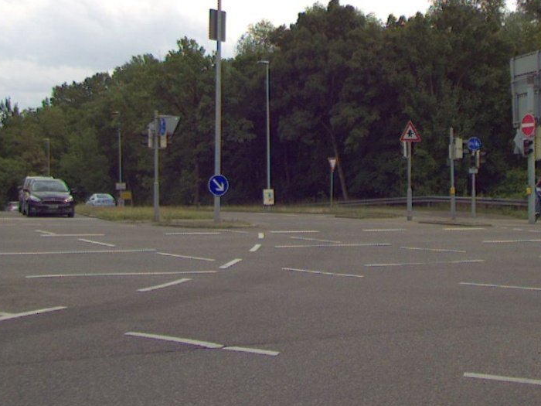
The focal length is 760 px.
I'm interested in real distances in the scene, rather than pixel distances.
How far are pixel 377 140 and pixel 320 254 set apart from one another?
33.9 m

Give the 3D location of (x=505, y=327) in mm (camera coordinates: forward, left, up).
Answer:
(7495, -2284, -1160)

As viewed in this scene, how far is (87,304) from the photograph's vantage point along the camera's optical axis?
8.04m

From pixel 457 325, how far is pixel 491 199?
33.8 meters

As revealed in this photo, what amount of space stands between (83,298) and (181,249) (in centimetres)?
613

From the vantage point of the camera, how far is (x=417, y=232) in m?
20.0

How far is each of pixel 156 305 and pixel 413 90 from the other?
37584 millimetres

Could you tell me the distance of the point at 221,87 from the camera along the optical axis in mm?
49801

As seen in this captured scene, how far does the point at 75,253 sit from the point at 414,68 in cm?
3387

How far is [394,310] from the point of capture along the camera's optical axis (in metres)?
8.16

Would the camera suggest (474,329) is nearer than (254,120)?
Yes

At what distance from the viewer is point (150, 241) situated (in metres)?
15.5

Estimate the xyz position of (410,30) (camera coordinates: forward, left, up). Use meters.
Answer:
(42.97, -7.86, 9.36)

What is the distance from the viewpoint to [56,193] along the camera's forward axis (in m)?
28.6

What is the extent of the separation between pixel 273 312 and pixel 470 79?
37.9 metres

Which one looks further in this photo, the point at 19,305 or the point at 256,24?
the point at 256,24

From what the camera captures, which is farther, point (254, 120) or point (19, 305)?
point (254, 120)

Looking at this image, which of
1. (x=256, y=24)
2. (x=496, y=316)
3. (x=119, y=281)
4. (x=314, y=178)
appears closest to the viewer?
(x=496, y=316)

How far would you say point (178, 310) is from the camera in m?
7.74

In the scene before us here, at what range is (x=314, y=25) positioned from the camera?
49708 millimetres

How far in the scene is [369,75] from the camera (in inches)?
1745

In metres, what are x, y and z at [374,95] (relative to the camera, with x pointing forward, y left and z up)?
(47.08, -6.42, 6.39)

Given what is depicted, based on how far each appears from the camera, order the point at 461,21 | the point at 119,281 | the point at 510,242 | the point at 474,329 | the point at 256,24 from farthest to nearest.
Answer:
the point at 256,24 > the point at 461,21 > the point at 510,242 > the point at 119,281 > the point at 474,329
